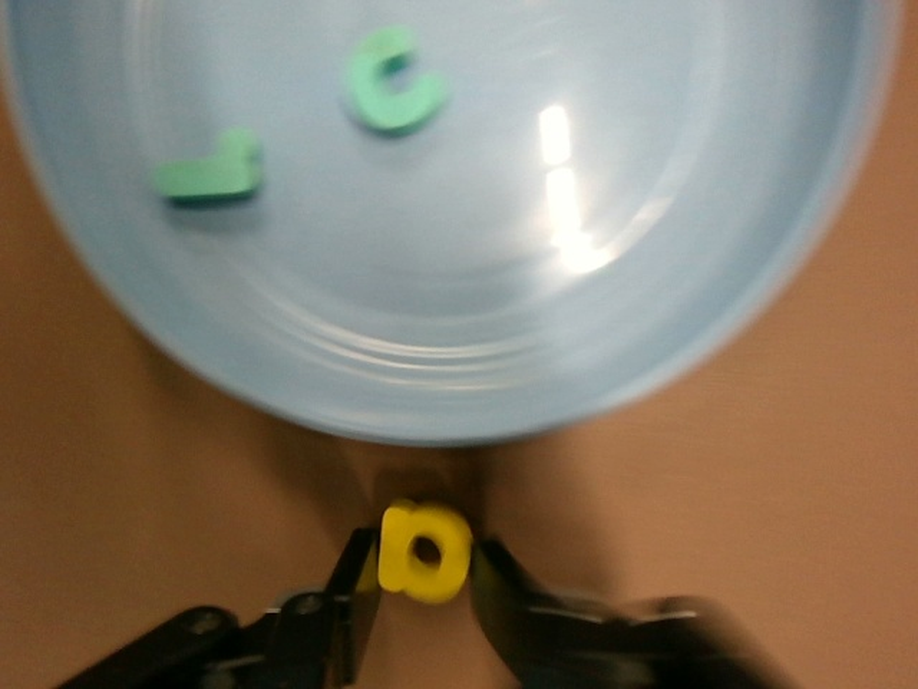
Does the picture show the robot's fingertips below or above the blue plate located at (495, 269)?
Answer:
below
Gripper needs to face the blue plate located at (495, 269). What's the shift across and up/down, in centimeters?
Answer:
right: 1.9 centimetres, up: 8.5 centimetres
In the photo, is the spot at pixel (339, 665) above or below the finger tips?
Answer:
below
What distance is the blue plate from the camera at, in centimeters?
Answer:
14.7 centimetres
